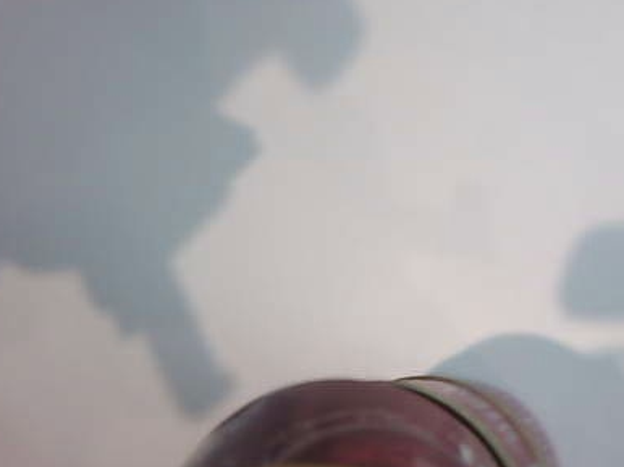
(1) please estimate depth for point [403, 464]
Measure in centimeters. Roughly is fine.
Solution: About 7 centimeters.
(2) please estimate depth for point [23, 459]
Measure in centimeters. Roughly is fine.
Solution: About 25 centimeters.
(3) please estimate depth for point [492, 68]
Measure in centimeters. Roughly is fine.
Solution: About 21 centimeters.
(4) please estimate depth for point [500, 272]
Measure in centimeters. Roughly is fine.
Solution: About 20 centimeters.
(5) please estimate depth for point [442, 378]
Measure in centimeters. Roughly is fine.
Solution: About 20 centimeters.
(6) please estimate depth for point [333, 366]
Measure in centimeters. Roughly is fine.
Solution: About 21 centimeters.
